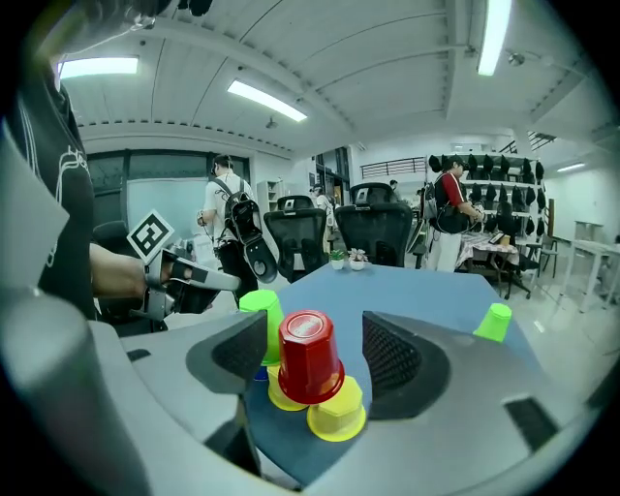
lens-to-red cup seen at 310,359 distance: 8.1 centimetres
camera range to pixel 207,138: 205.5 centimetres
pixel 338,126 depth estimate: 240.3 centimetres
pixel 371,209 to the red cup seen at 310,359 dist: 83.7 centimetres
